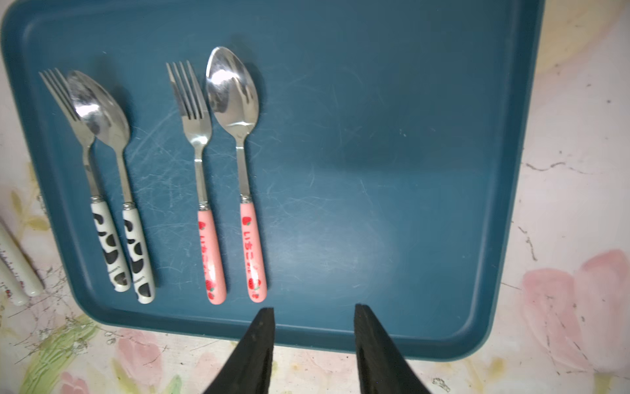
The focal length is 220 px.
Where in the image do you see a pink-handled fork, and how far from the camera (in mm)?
(207, 218), 182 mm

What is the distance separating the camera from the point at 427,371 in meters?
0.20

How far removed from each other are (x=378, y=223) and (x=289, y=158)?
3.27 inches

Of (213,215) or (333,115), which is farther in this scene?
(213,215)

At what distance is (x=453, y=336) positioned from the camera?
18.3 cm

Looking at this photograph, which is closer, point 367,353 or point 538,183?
point 367,353

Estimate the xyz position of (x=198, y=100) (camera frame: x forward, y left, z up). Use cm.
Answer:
(17.0, 8.7, 6.7)

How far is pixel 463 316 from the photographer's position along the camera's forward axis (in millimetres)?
179

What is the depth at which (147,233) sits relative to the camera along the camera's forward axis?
0.664 feet

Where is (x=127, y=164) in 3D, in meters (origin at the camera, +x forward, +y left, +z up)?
(0.191, 0.159, 0.024)

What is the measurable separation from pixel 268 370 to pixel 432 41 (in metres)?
0.19

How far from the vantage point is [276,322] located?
20.5 centimetres

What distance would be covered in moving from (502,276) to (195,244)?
0.26 metres

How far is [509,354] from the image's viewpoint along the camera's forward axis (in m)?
0.18

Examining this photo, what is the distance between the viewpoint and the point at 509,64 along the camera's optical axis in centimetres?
14.0

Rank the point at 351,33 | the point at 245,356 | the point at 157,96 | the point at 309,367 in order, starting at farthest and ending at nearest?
1. the point at 309,367
2. the point at 157,96
3. the point at 351,33
4. the point at 245,356

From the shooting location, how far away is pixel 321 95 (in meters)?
0.16

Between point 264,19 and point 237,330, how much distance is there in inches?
9.66
